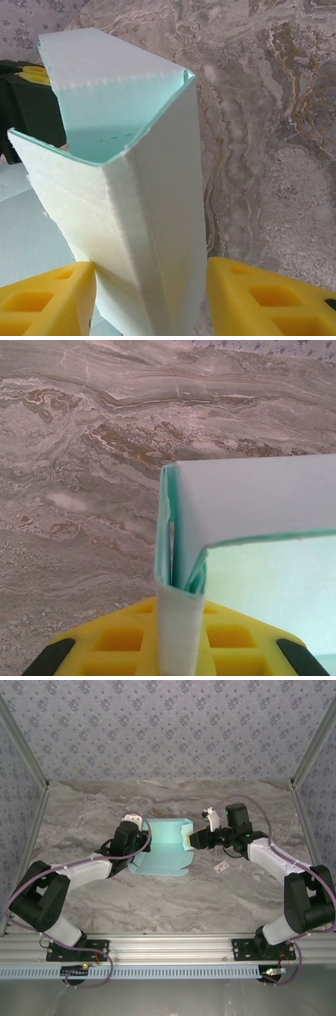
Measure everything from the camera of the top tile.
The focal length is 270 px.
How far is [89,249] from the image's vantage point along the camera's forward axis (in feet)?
0.27

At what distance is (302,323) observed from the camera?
6.2 cm

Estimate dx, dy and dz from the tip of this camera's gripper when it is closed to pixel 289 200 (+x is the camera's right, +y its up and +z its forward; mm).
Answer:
(105, 9, 137)

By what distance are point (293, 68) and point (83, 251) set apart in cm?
27.9

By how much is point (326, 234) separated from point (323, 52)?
17.9 centimetres

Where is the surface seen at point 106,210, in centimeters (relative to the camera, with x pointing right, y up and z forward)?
(-1.4, -1.0, 6.2)

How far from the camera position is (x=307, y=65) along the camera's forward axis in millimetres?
278

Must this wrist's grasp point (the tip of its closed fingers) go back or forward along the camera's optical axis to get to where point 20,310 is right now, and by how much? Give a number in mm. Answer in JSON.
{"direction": "back", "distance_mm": 24}

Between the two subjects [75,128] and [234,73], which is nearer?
[75,128]

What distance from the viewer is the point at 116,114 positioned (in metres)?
0.08

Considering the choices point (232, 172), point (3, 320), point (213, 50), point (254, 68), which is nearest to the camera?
point (3, 320)

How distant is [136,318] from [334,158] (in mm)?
206

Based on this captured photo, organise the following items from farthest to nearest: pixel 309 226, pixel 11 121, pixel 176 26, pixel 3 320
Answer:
pixel 176 26 → pixel 309 226 → pixel 11 121 → pixel 3 320

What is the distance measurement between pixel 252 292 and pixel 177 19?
427 mm

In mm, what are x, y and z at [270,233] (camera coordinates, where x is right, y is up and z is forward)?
(82, -53, 226)

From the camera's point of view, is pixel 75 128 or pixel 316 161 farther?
pixel 316 161

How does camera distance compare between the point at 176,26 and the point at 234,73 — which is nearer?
the point at 234,73

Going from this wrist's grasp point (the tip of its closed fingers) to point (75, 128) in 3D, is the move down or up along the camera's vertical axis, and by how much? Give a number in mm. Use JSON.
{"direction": "up", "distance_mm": 47}

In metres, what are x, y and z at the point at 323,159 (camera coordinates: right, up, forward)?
(0.127, 0.007, 0.233)

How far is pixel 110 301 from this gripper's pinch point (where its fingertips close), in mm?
23

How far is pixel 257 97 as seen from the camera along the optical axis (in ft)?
0.94

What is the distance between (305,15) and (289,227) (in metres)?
0.23

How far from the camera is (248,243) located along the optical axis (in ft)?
0.75

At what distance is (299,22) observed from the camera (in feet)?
1.00

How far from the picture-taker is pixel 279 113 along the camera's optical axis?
10.57 inches

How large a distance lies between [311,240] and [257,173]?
70mm

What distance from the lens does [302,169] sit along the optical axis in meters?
0.24
